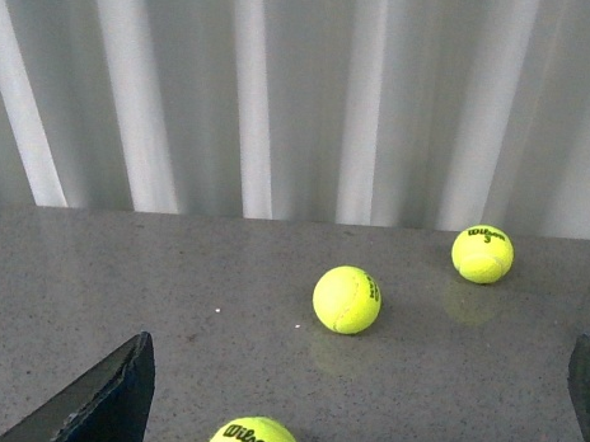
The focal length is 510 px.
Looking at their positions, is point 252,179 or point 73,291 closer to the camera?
point 73,291

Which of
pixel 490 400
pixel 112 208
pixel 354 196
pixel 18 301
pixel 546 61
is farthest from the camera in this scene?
pixel 112 208

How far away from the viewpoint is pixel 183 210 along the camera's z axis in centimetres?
72.2

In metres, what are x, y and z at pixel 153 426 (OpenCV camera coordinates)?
(-0.113, 0.164, 0.399)

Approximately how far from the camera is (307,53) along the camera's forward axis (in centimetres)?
61.0

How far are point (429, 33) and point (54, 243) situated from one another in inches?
20.36

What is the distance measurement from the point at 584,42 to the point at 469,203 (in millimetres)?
229

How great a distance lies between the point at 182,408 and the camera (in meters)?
0.415

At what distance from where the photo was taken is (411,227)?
72.2 cm

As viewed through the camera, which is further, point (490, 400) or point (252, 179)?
point (252, 179)

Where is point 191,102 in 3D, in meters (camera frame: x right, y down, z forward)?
(-0.130, -0.150, 0.654)

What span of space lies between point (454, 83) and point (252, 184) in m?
0.287

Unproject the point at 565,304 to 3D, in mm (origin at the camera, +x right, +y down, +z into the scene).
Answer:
(313, 96, 570)

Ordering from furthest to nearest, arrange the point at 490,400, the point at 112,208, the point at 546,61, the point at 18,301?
the point at 112,208
the point at 546,61
the point at 18,301
the point at 490,400

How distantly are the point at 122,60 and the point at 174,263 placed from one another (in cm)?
24.5

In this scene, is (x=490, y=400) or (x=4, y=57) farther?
(x=4, y=57)

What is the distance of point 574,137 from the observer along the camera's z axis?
63.7cm

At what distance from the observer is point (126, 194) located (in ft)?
2.427

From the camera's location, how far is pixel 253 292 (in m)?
0.562

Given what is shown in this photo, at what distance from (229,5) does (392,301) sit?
1.243ft

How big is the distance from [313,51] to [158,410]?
0.428 metres

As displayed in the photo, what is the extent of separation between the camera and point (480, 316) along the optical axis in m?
0.542

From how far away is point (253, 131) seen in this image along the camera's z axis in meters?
0.644
